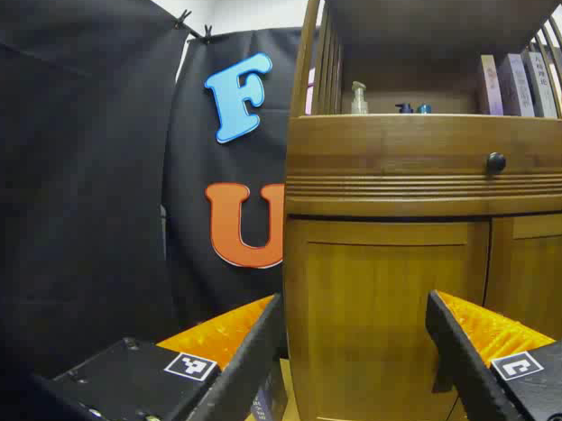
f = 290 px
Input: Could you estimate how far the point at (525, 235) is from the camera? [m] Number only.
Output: 0.269
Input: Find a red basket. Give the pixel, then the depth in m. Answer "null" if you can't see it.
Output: null
